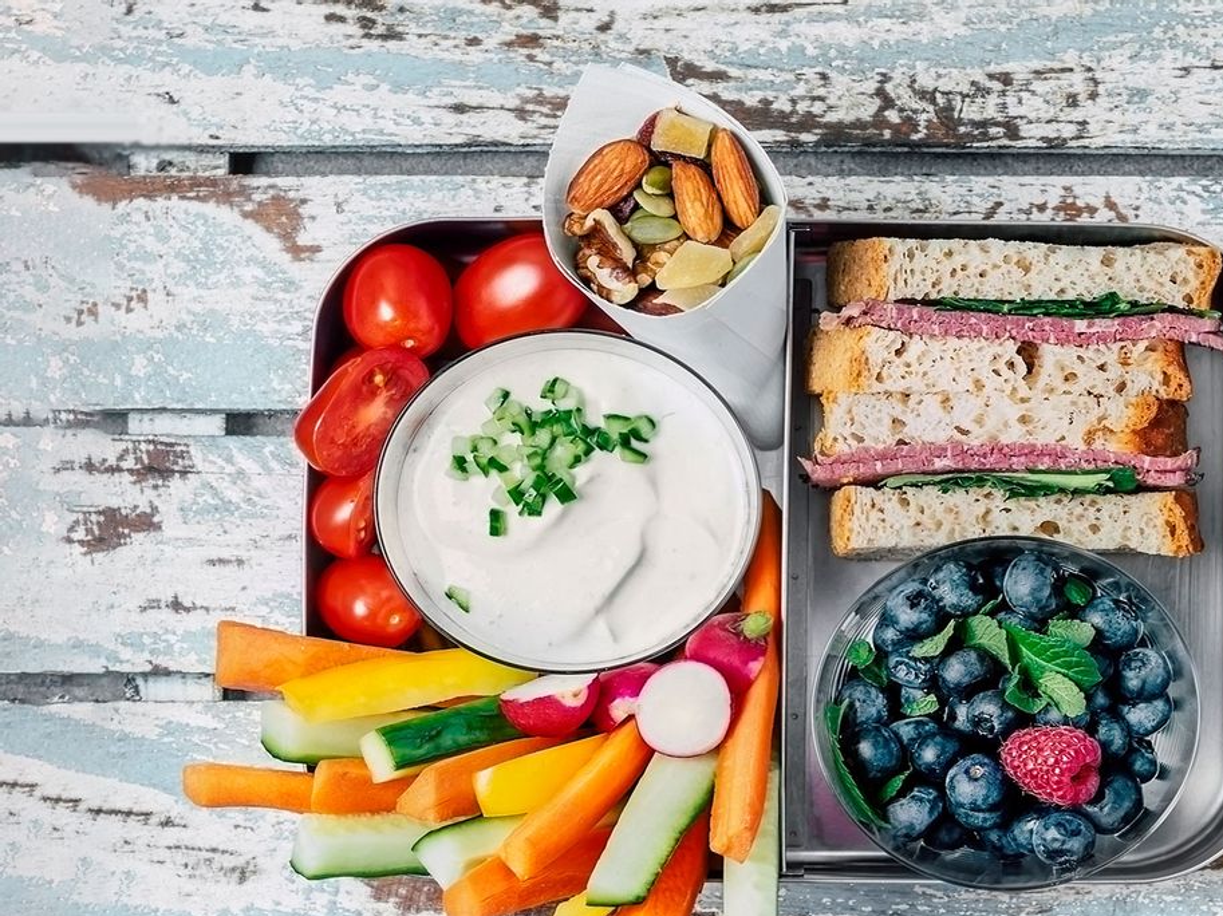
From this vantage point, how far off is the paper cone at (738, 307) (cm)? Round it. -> 52 cm.
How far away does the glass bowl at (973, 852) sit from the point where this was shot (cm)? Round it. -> 52 cm.
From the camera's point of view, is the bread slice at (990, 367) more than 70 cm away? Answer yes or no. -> No.
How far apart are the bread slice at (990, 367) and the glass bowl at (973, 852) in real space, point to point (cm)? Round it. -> 13 cm.
